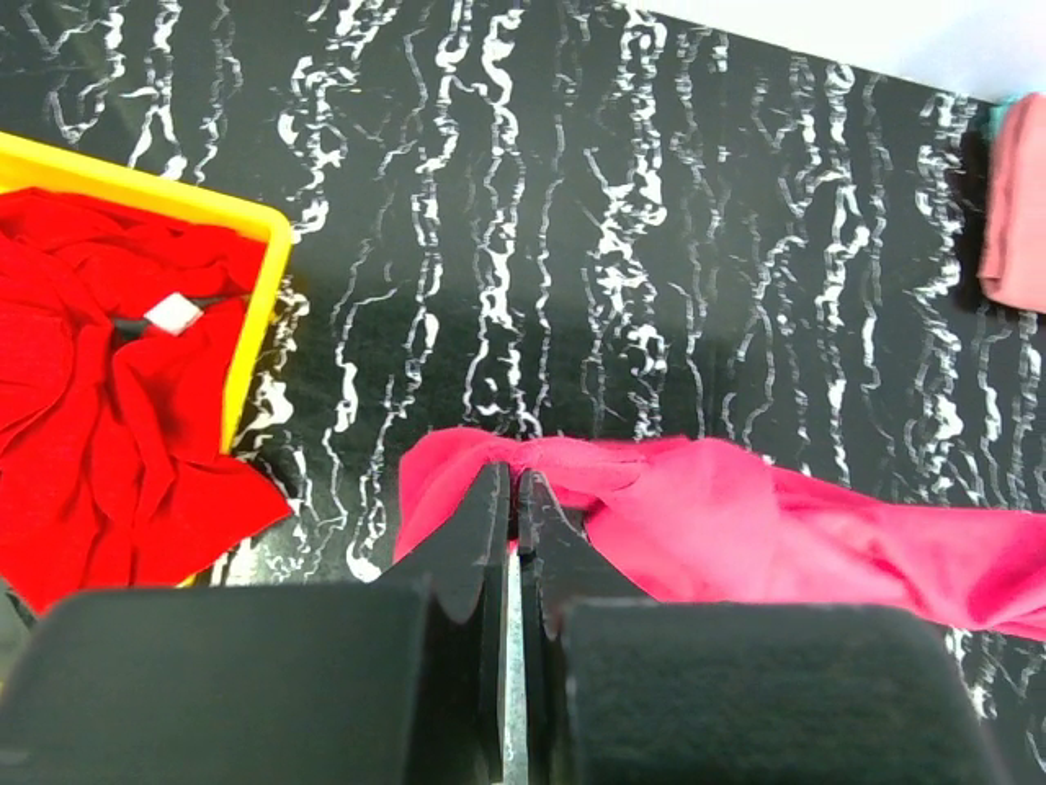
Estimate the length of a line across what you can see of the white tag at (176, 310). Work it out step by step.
Physical span ≈ 2.6 cm
Opposite edges: (158, 327), (189, 300)
Span in the image = √((189 - 158)² + (327 - 300)²) = 41 px
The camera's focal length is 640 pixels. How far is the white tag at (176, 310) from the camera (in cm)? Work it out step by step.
Distance from the camera = focal length × physical span / span in the image = 640 × 2.6 / 41 = 40.6 cm
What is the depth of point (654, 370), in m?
0.54
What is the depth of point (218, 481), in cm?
38.2
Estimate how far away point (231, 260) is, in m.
0.44
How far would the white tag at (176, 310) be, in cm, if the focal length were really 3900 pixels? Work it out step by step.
Distance from the camera = focal length × physical span / span in the image = 3900 × 2.6 / 41 = 247.3 cm
